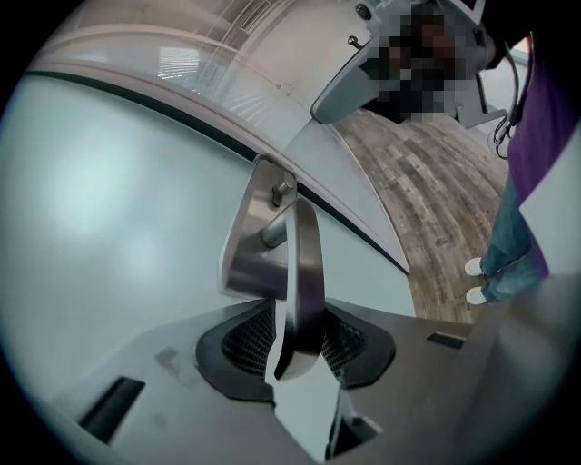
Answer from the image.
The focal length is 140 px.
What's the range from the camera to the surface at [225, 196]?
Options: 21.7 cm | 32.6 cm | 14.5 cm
14.5 cm
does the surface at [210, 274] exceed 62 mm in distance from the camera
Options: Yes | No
Yes
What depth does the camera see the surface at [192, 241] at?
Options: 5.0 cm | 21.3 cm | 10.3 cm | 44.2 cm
10.3 cm
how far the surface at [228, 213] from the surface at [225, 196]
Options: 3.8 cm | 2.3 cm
2.3 cm
